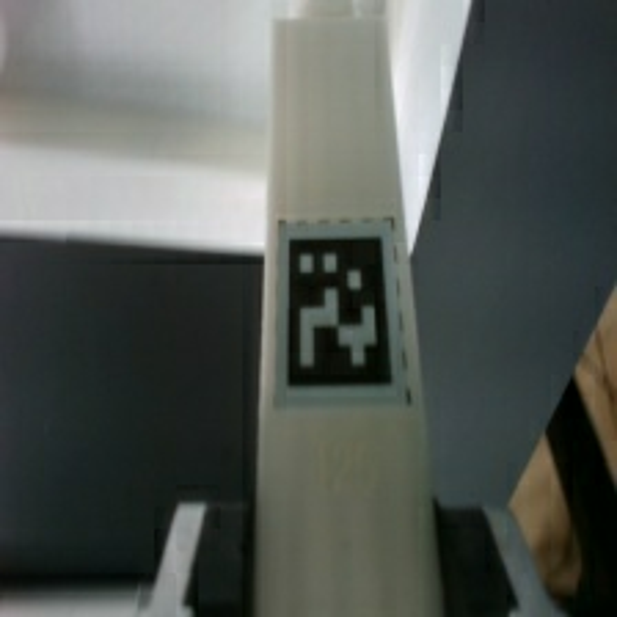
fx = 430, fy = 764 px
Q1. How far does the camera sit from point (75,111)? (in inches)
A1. It's 8.2 inches away.

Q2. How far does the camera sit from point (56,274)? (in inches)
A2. Somewhere near 9.7 inches.

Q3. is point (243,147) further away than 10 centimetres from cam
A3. yes

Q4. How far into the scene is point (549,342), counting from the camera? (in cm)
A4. I'd say 31.4 centimetres.

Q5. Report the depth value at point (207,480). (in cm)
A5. Roughly 34.2 centimetres.

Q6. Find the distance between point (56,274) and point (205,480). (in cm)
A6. I'd say 14.2 centimetres.

